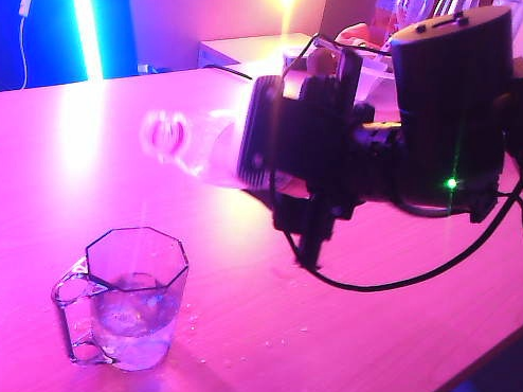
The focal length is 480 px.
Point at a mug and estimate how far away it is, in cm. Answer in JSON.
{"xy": [126, 308], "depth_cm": 36.3}
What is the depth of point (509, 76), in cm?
27.7
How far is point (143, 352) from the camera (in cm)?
39.8
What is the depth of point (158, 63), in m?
1.693
